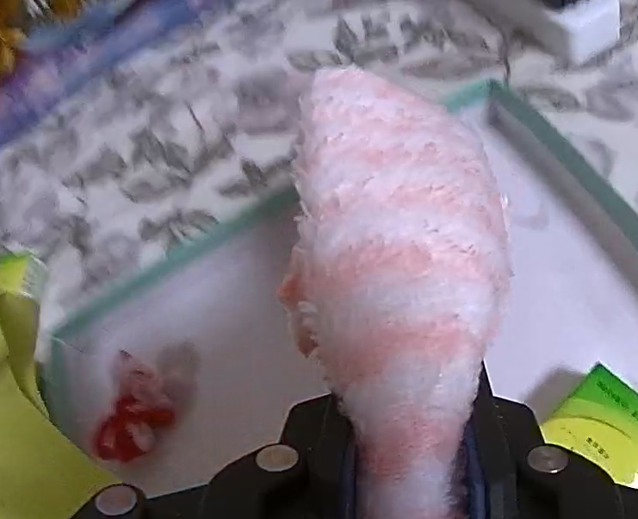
Estimate how far from the lens the point at (471, 216) is.
(A) 15.3 in
(B) 8.2 in
(C) 2.4 in
(D) 4.4 in
-> (D)
How distant is the point at (423, 297) from the point at (56, 107)?
(A) 203.6 in
(B) 95.0 in
(C) 20.7 in
(D) 44.4 in
-> (C)
From the camera, how far is the point at (56, 107)?
(A) 32.0 in
(B) 7.3 in
(C) 19.6 in
(D) 12.0 in
-> (C)
How far does the point at (588, 516) lie from the point of view of this shot?
(A) 0.6 in
(B) 2.4 in
(C) 1.2 in
-> (B)
How far from the camera would you say the point at (149, 428) is?
(A) 9.9 in
(B) 6.0 in
(C) 3.7 in
(D) 16.2 in
-> (A)
